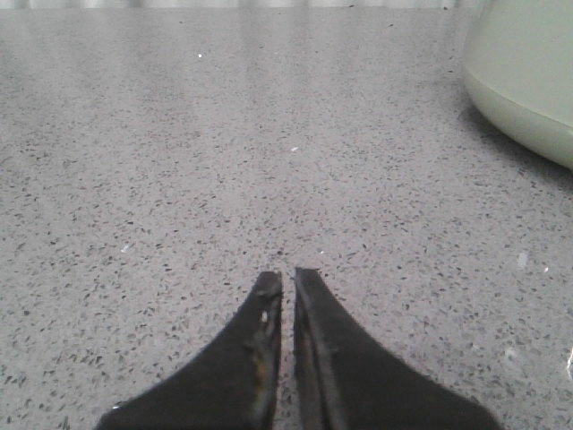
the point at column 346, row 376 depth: 0.065m.
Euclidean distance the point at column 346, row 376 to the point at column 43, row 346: 0.136m.
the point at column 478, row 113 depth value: 0.318m.
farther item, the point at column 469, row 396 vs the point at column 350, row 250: The point at column 350, row 250.
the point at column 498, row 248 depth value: 0.199m.
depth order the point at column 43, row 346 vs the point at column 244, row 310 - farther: The point at column 43, row 346.
